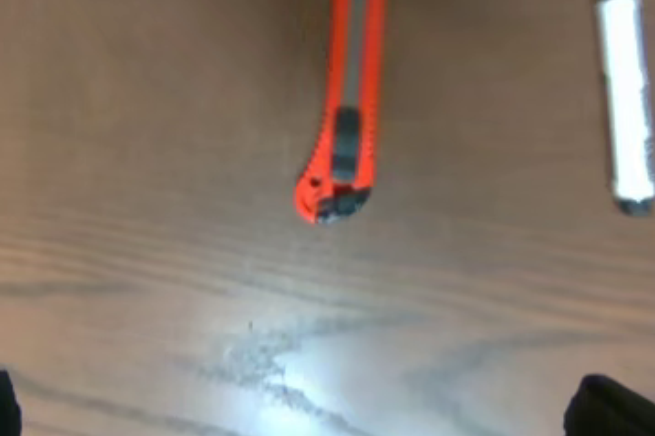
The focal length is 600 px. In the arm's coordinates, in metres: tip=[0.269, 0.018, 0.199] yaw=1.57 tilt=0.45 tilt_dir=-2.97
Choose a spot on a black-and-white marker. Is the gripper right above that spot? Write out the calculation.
Black-and-white marker: at (621, 32)
Where the gripper would land: (318, 256)
Error right in the image ≈ 0.141 m
Error up in the image ≈ 0.109 m
Image right, in the arm's axes = (cos(yaw), sin(yaw)) = (cos(1.57), sin(1.57)) = (0.001, 1.000)
Image up, in the arm's axes = (-sin(yaw), cos(yaw)) = (-1.000, 0.001)
Move = error right × image right + error up × image up = 0.141 × (0.001, 1.000) + 0.109 × (-1.000, 0.001) = (-0.109, 0.141) m
Goal = tip + move = (0.269, 0.018) + (-0.109, 0.141) = (0.160, 0.159) m
Distance to move = √((-0.109)² + 0.141²) = 0.178 m
Lined up (within 0.02 m)? 0.178 ≥ 0.02, so no
